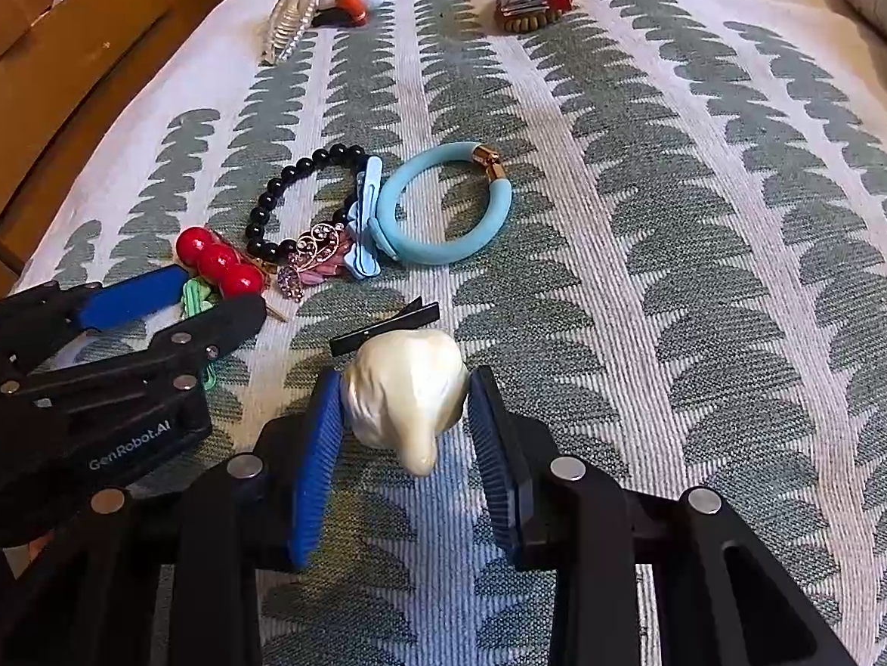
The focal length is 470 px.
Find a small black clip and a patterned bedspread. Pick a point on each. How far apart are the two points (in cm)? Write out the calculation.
Small black clip: at (414, 314), depth ≈ 16.4 cm
Patterned bedspread: at (746, 277), depth ≈ 12.7 cm
Difference across the image ≈ 11.2 cm
Depth difference = 16.4 - 12.7 = 3.7 cm
Straight-line distance = √(difference across the image² + depth difference²) = √(11.2² + 3.7²) = 11.8 cm
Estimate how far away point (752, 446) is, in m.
0.101
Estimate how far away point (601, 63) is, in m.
0.202
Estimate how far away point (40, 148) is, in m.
0.692
